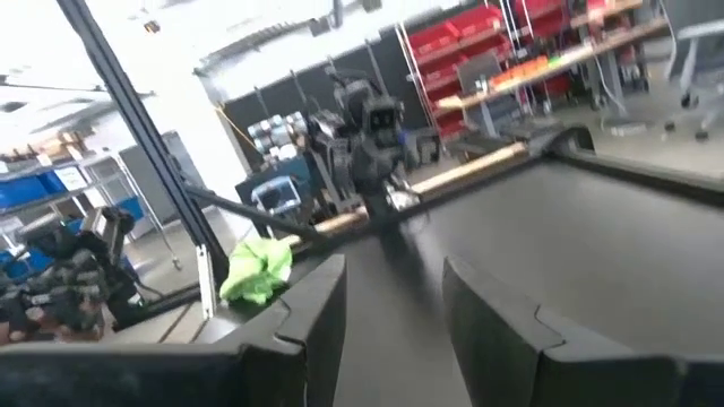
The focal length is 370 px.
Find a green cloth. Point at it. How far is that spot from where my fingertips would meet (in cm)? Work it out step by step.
Where the fingertips would meet: at (398, 267), depth ~ 10.9 cm
Green cloth: at (260, 259), depth ~ 67.6 cm
Ahead = object depth - fingertip depth = 67.6 - 10.9 = 56.7 cm
Right of the fingertips ~ -19.9 cm
Down from the fingertips ~ 8.2 cm
Distance = sqrt(ahead**2 + right**2 + down**2) = sqrt(56.7**2 + (-19.9)**2 + 8.2**2) = 60.6 cm
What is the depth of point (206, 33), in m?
3.815
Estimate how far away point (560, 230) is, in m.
0.503
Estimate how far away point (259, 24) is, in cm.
385.0
